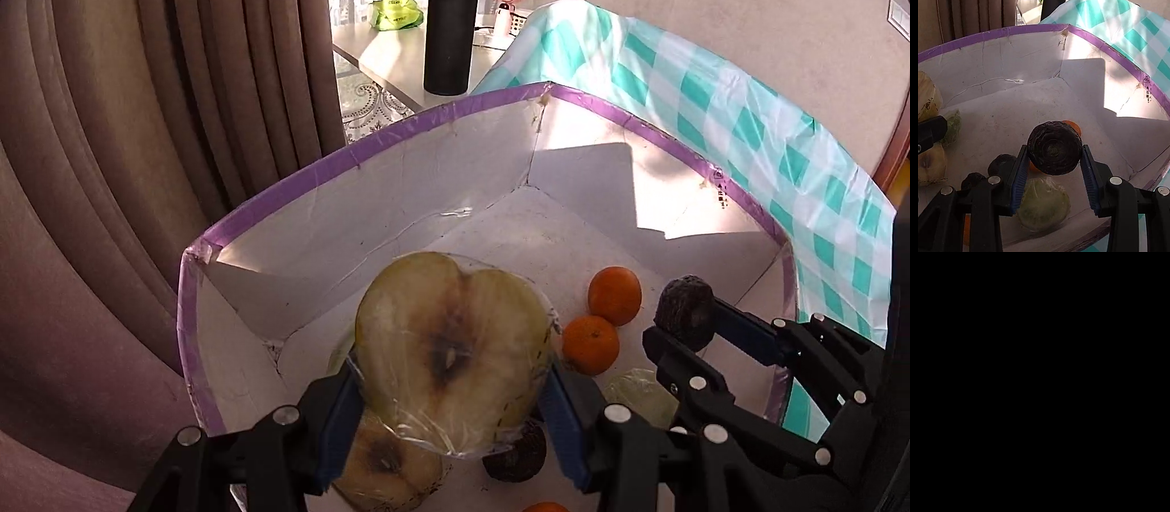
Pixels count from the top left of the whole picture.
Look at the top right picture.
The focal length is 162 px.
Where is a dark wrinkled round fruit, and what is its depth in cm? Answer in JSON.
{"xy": [1054, 148], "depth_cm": 11.2}
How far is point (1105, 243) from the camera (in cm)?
14.2
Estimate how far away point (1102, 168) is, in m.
0.090
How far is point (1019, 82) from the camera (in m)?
0.303
